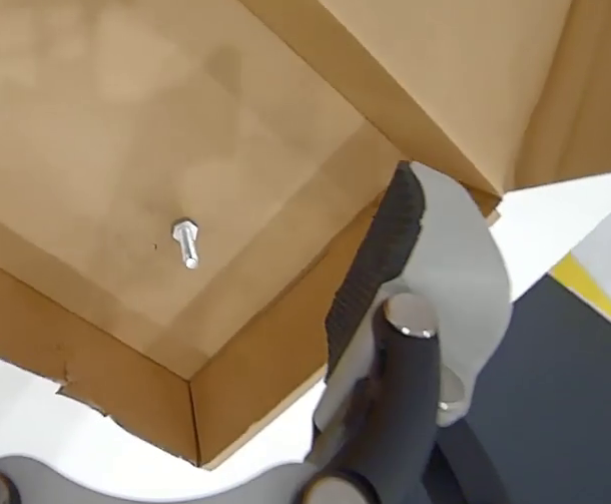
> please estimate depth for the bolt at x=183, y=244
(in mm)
272 millimeters
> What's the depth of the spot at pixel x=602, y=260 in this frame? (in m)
1.466 meters
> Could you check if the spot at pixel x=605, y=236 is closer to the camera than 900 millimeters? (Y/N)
N
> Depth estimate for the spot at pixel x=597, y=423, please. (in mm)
889 millimeters
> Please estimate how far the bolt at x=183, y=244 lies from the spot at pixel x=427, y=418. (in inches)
8.4 inches
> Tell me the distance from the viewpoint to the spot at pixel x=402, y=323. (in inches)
3.5 inches
